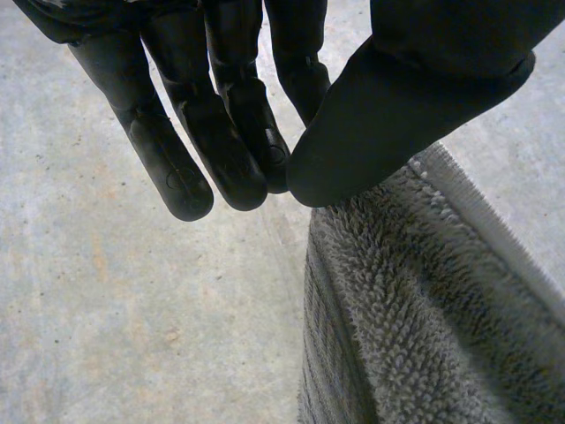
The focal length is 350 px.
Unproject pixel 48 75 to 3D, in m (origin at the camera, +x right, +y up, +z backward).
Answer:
(-0.539, 0.319, -0.786)

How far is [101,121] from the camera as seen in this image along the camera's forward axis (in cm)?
77.1

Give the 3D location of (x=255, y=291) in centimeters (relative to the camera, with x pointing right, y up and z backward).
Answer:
(-5.7, -15.5, -70.6)

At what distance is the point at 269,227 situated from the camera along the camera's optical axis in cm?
75.3

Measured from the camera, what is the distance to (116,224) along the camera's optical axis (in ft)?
2.32

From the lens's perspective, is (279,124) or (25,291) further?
(279,124)

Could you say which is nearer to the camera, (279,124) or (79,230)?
(79,230)

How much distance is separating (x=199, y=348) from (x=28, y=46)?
0.79 m

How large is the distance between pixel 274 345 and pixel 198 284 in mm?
192

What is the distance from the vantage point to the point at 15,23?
31.83 inches

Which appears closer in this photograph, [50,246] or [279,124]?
[50,246]

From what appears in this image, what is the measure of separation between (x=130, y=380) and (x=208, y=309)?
7.18 inches

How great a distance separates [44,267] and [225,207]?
14.42 inches

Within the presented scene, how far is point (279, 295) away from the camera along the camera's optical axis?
2.332 ft

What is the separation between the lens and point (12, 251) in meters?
0.66

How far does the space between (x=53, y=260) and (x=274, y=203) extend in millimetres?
455

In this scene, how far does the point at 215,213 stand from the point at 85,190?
27.4cm

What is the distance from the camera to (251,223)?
2.462 ft

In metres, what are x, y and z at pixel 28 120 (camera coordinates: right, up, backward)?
(-0.554, 0.205, -0.747)

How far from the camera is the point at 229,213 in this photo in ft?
2.46

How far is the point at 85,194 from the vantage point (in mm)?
716
